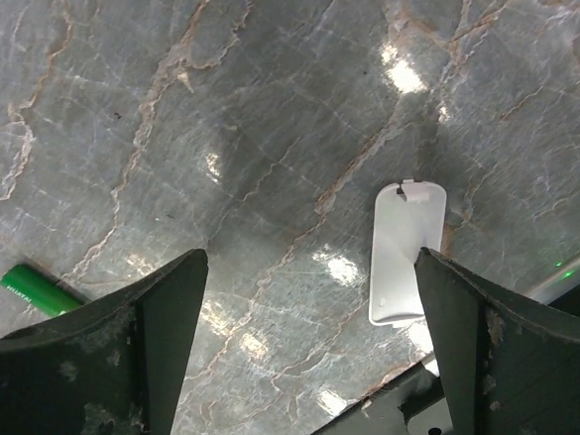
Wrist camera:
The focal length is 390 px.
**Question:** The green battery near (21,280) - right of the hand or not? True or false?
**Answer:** False

